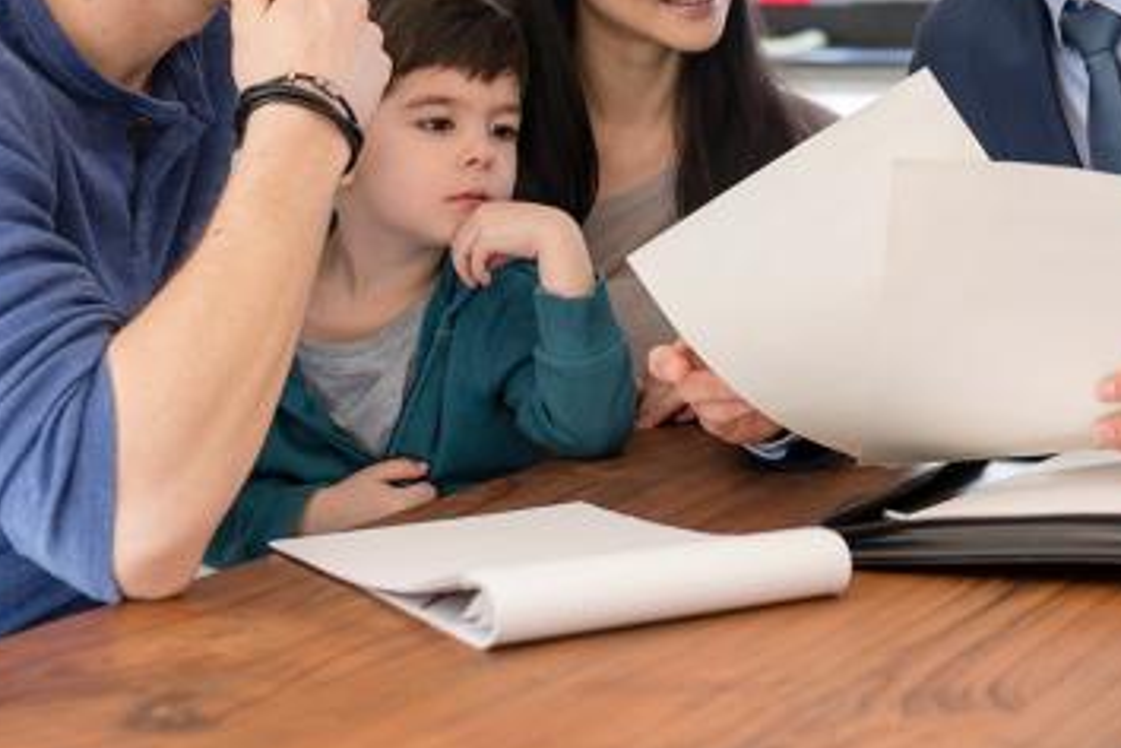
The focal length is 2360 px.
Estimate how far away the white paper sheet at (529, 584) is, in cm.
119.1
